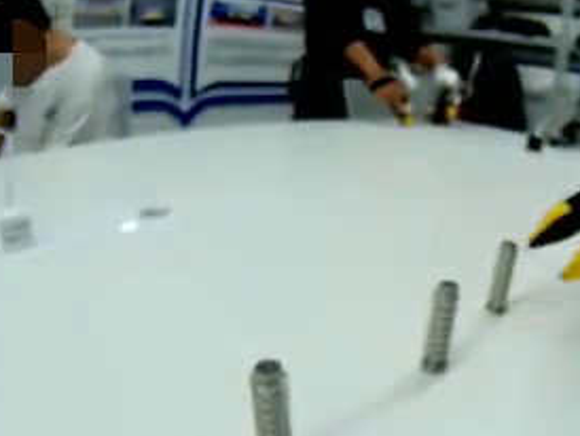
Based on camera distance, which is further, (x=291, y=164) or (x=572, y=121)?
(x=572, y=121)

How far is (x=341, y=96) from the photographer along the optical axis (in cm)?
155.1

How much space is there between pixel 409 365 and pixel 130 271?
0.24 meters

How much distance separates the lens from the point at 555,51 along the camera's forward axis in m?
1.95

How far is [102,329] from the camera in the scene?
0.29 metres

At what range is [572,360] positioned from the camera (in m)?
0.25

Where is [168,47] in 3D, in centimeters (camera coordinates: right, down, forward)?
(-65.5, -85.4, 213.2)

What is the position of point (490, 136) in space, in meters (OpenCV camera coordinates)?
(0.675, -0.291, 1.420)

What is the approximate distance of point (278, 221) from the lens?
0.50 m

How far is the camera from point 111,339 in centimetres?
27.8

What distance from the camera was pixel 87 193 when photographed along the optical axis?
0.59 meters

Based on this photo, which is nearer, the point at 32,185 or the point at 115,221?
the point at 115,221

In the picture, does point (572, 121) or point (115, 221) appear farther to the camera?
point (572, 121)

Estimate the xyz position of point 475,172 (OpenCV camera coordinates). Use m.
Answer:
(0.354, -0.092, 0.813)

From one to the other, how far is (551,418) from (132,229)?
0.42m

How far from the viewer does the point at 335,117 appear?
157.9cm

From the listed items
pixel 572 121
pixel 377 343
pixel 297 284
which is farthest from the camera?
pixel 572 121

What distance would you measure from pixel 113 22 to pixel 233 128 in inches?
48.55

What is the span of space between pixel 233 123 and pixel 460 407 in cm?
242.0

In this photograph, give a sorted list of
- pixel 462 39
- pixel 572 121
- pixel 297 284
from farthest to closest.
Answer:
pixel 462 39
pixel 572 121
pixel 297 284

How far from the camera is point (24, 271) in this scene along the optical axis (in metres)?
0.36

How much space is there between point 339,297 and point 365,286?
0.03 metres

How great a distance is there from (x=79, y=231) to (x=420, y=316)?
36.2 cm
